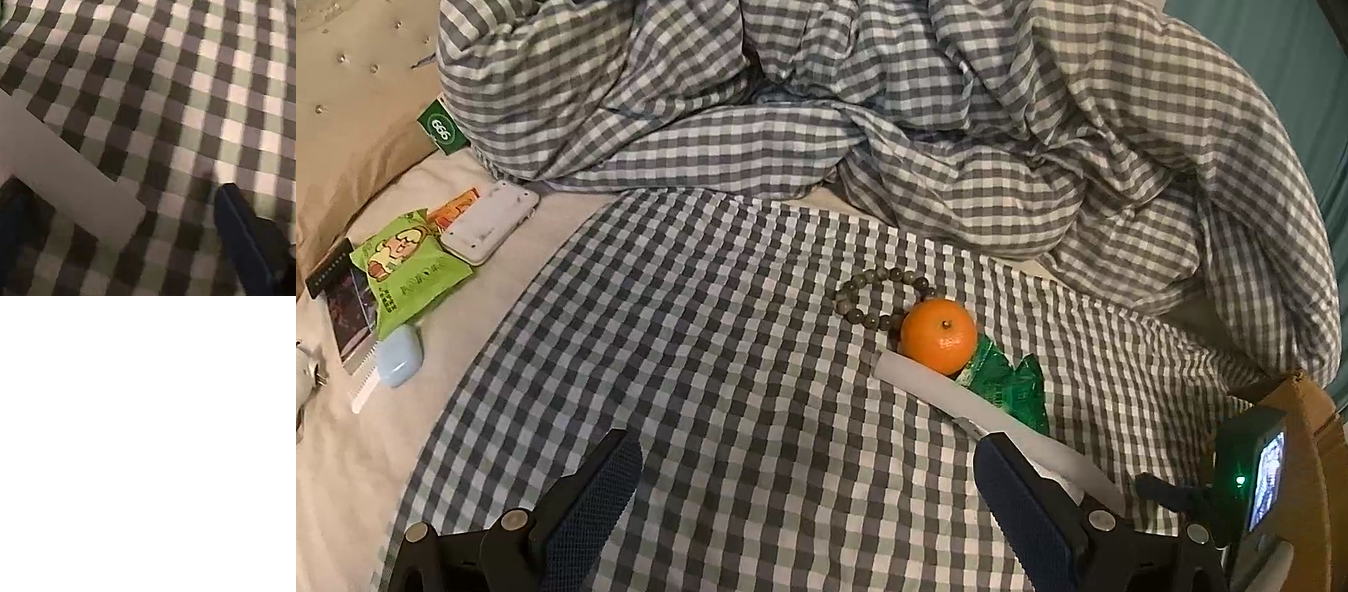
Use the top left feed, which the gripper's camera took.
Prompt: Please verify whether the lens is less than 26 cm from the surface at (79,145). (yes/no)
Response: Yes.

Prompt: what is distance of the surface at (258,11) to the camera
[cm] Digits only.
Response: 17.1

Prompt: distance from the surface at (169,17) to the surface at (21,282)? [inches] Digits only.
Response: 5.7

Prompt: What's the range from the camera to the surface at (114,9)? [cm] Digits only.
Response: 15.9

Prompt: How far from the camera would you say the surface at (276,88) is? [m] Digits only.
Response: 0.154

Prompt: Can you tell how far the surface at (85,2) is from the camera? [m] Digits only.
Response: 0.160

